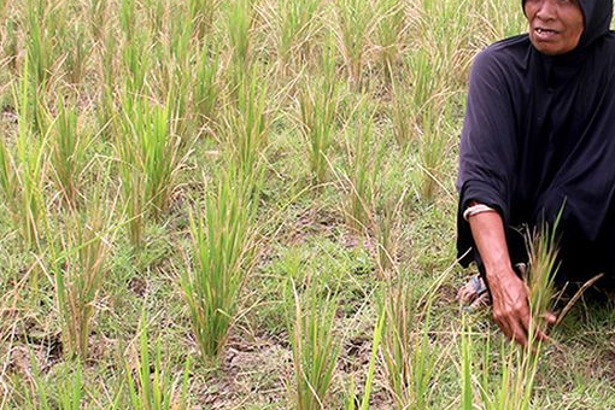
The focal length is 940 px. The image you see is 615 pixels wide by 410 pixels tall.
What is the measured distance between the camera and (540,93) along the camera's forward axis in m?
2.54

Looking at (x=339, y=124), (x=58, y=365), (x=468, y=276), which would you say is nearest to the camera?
(x=58, y=365)

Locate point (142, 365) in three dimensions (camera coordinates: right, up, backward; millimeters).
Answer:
(-312, -306, -1780)

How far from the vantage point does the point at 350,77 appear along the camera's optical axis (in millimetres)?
4001

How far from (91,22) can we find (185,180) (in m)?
1.43

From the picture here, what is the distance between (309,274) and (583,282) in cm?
75

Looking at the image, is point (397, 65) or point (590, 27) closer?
point (590, 27)

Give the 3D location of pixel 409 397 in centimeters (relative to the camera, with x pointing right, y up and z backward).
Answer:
(23, -43, -208)

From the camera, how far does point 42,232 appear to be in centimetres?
277

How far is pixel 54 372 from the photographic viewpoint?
2335mm

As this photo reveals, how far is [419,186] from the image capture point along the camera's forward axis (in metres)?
3.19

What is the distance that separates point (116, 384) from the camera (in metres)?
2.19

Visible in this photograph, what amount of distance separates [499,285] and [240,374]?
0.69m

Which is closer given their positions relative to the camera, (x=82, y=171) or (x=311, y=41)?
(x=82, y=171)

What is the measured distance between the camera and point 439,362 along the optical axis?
238cm

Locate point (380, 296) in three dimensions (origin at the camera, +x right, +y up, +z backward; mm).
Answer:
(196, -245, -2506)

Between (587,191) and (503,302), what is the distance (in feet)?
1.32

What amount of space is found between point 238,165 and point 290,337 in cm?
92

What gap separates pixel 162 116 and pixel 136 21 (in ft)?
5.36

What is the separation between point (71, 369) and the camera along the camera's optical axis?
7.68 ft

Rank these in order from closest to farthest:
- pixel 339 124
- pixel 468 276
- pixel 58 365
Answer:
pixel 58 365 → pixel 468 276 → pixel 339 124

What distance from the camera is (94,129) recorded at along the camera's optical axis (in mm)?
3365

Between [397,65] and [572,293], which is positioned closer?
[572,293]
